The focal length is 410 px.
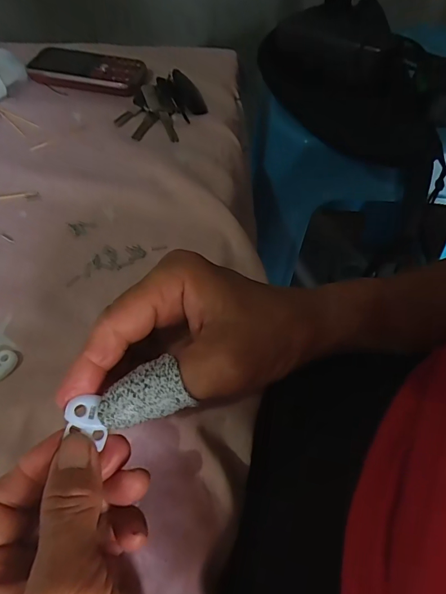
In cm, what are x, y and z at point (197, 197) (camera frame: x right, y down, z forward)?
(-2.0, -8.0, 33.4)

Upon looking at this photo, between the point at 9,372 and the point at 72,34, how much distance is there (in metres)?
0.661

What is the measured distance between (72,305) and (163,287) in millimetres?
120

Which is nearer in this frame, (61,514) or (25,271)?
(61,514)

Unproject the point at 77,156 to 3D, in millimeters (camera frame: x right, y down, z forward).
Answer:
(-131, -126, 373)

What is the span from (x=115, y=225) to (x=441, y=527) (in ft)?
0.927

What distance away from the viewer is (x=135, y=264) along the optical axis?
0.310 m

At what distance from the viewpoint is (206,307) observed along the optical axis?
0.644ft

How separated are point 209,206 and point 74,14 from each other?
1.820 feet

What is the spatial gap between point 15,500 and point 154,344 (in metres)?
0.096

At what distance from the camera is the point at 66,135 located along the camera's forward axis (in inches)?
15.44

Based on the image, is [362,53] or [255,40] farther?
[255,40]

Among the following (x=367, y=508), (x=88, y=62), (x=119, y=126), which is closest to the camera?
(x=367, y=508)

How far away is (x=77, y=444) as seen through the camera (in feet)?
0.591

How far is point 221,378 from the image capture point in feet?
0.593

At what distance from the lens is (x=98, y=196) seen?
1.124 ft

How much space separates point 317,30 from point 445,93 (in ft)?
0.484

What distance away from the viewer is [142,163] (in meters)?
0.361

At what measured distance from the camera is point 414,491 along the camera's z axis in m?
0.152

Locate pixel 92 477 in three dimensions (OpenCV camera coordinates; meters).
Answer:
(-0.054, 0.075, 0.171)

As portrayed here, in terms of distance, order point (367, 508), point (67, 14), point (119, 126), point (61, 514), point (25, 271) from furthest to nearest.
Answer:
1. point (67, 14)
2. point (119, 126)
3. point (25, 271)
4. point (367, 508)
5. point (61, 514)

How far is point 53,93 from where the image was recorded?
16.90 inches

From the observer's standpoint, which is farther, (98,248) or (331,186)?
(331,186)
